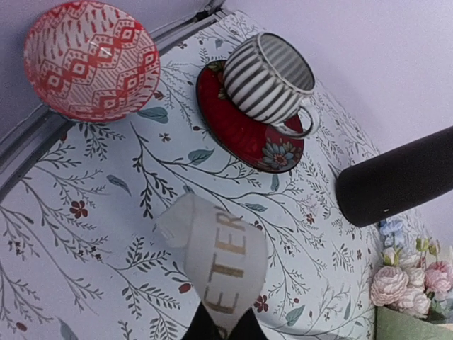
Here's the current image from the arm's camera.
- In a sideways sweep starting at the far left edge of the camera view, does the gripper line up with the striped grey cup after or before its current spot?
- after
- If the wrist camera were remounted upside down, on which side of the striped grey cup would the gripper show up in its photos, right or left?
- right
